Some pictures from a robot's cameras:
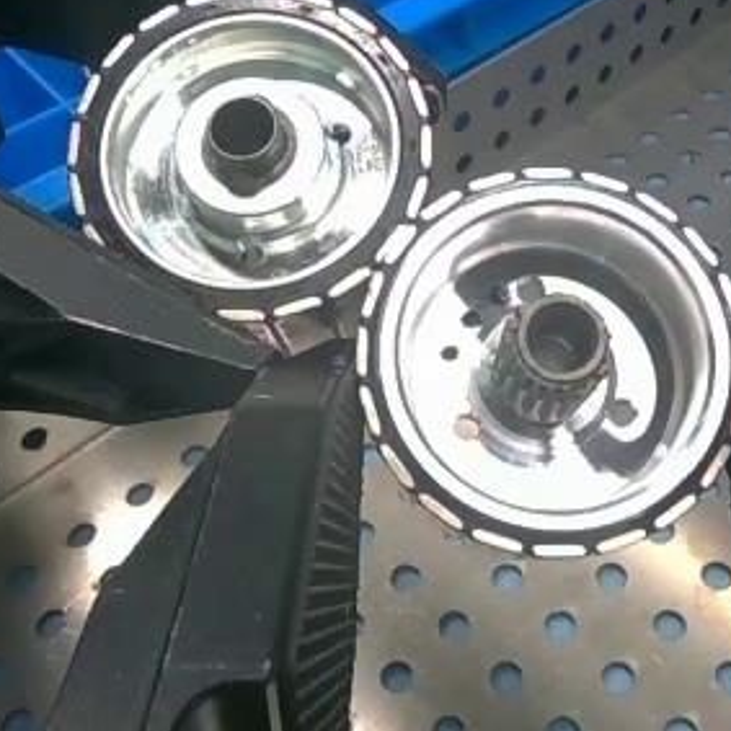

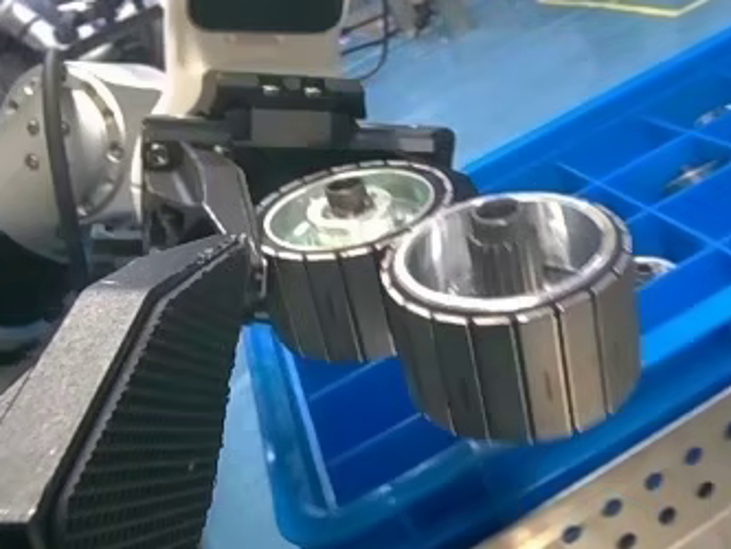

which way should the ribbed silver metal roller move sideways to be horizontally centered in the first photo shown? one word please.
left

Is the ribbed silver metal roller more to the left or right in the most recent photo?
right

